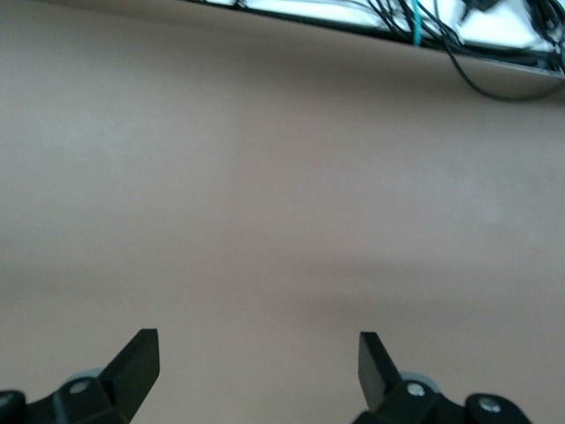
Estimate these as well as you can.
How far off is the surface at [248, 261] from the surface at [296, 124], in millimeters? Approx. 244 mm
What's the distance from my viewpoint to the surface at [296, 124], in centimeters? Approx. 57.5 cm
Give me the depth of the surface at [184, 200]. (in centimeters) Approx. 56.6 cm
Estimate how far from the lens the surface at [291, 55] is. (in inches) Approx. 22.3 in
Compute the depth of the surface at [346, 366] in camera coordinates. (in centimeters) Approx. 61.4 cm
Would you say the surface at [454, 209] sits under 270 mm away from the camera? Nope
